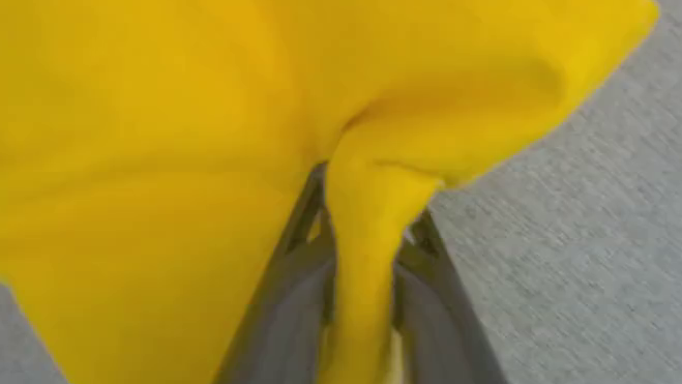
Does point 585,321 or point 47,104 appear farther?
point 585,321

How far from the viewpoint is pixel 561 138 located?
0.134 meters

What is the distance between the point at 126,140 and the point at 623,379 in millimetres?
144

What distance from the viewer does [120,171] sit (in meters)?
0.125

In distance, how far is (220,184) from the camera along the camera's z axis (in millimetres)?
127

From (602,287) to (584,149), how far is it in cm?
3.7

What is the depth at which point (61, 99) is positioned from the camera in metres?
0.120

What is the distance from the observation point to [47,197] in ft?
0.412

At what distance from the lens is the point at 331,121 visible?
0.119 m

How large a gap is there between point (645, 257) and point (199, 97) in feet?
0.406

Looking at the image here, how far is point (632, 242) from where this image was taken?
0.138 m

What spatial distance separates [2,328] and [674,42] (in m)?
0.202

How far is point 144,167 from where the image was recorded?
125 mm

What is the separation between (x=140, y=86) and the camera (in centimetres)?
12.1

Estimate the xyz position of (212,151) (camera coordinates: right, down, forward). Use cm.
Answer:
(-3.1, -1.0, 12.5)

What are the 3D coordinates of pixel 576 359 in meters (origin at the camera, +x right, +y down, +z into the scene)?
(0.063, 0.044, 0.142)

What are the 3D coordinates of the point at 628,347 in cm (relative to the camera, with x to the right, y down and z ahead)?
(7.7, 4.1, 14.2)

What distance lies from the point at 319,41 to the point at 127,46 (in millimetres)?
47

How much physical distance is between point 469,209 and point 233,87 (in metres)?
0.069
